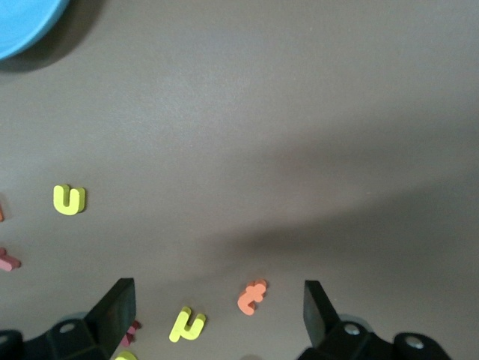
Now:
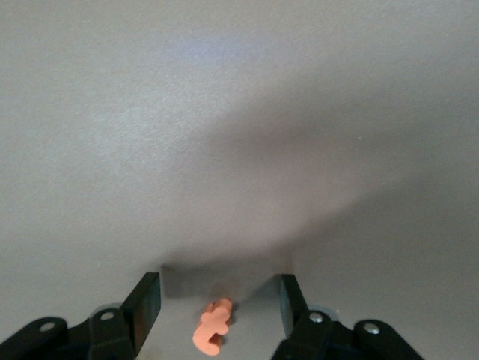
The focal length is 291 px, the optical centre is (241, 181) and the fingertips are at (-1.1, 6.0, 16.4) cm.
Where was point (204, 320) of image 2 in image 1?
[248, 291]
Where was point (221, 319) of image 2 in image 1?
[259, 291]
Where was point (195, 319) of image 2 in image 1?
[240, 289]
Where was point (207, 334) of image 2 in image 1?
[248, 300]
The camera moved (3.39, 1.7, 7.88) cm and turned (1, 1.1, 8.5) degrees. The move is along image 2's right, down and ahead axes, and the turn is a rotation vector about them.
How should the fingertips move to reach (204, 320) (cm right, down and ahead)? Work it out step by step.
Same point in image 1: (248, 291)
Lens distortion: small
With the camera's turn undone = (248, 291) rotated by (-1, -1.1, -8.5) degrees = (259, 295)
Parallax in x = 259 − 204 = 55 px
Pixels from centre = 259 − 241 = 18 px
Depth = (focal length × move right − pixels from centre × move ahead) ÷ parallax = (291 × 3.39 − 18 × 7.88) ÷ 55 = (986.49 − 141.84) ÷ 55 = 844.65 ÷ 55 = 15.4 cm
Right of the camera = (x − centre x) × depth ÷ focal length = (204 − 241) × 15.4 ÷ 291 = -2.0 cm
Down from the camera = (y − centre y) × depth ÷ focal length = (320 − 181) × 15.4 ÷ 291 = 7.4 cm
Offset = (right, down, depth) − fingertips = (-2.0, 7.4, 15.4) − (-1.1, 6.0, 16.4) = (-0.9, 1.4, -1.0) cm
Is that point where the fingertips would close? maybe
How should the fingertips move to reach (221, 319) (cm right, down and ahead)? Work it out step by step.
Same point in image 1: (259, 291)
Lens distortion: small
With the camera's turn undone = (259, 291) rotated by (-1, -1.1, -8.5) degrees = (270, 293)
Parallax in x = 270 − 221 = 49 px
Pixels from centre = 270 − 241 = 29 px
Depth = (focal length × move right − pixels from centre × move ahead) ÷ parallax = (291 × 3.39 − 29 × 7.88) ÷ 49 = (986.49 − 228.52) ÷ 49 = 757.97 ÷ 49 = 15.5 cm
Right of the camera = (x − centre x) × depth ÷ focal length = (221 − 241) × 15.5 ÷ 291 = -1.1 cm
Down from the camera = (y − centre y) × depth ÷ focal length = (319 − 181) × 15.5 ÷ 291 = 7.4 cm
Offset = (right, down, depth) − fingertips = (-1.1, 7.4, 15.5) − (-1.1, 6.0, 16.4) = (0.0, 1.4, -0.9) cm
Is that point where the fingertips would close? maybe
